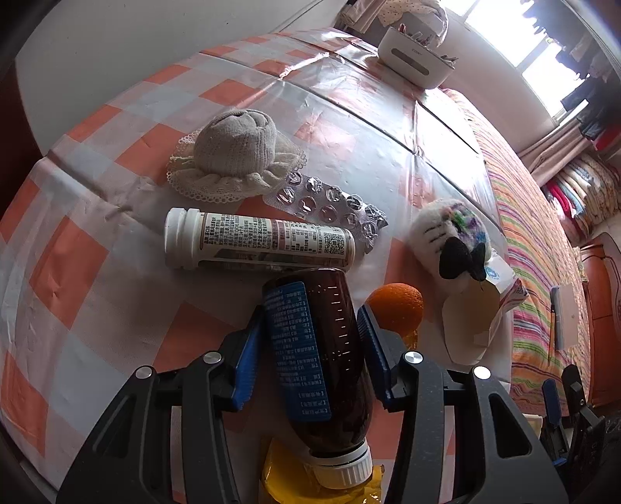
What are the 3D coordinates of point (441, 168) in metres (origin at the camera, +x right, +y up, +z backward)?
(0.188, 0.125, -0.294)

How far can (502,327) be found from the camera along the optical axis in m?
0.211

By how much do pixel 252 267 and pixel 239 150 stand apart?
0.067m

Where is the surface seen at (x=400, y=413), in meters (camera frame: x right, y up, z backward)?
(0.061, -0.109, -0.130)

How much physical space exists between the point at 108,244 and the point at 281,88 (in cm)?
24.6

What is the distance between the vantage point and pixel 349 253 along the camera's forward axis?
0.441 ft

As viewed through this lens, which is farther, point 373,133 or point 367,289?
point 373,133

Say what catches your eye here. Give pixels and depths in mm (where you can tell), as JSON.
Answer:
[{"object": "empty silver blister strip", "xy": [330, 205], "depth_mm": 157}, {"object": "yellow wrapper", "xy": [280, 484]}, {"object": "white tube bottle", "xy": [255, 244], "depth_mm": 114}]

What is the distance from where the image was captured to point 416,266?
18.9cm

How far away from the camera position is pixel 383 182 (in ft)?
0.719

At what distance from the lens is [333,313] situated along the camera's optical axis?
95mm

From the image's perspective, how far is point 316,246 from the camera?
0.414 ft

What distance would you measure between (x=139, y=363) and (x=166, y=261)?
0.190ft

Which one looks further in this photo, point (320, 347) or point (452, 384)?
point (320, 347)

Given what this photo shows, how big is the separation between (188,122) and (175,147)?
35mm

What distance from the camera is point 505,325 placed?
0.712 ft

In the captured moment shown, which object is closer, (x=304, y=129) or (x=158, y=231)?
(x=158, y=231)

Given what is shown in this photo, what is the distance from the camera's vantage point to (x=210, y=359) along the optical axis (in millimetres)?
72
